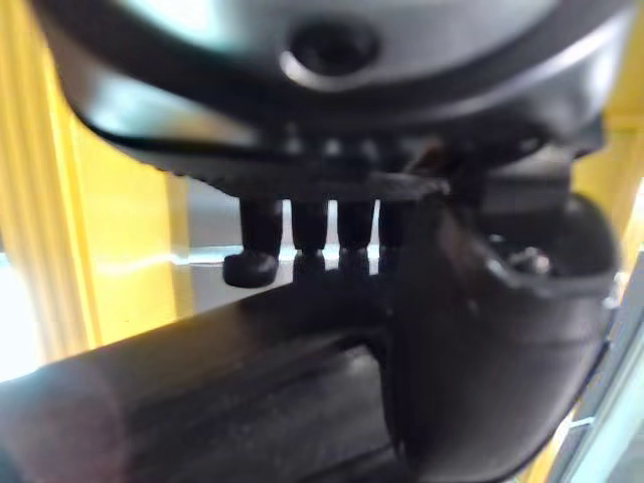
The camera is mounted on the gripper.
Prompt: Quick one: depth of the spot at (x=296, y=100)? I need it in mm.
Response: 45 millimeters

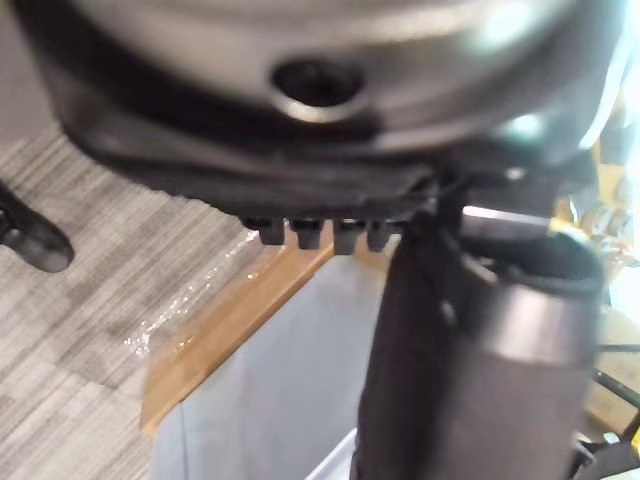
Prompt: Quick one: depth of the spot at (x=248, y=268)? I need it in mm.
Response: 603 millimeters

